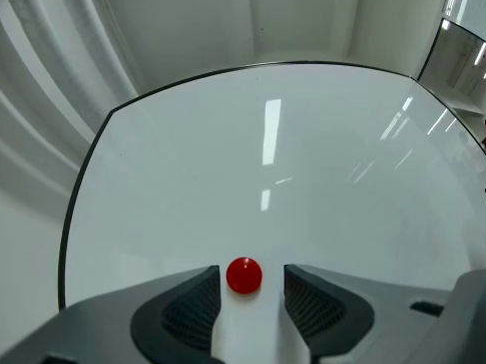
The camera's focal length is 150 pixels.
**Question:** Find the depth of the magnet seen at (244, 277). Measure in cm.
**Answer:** approx. 11.7 centimeters

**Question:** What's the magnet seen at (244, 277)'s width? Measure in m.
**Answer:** approx. 0.029 meters

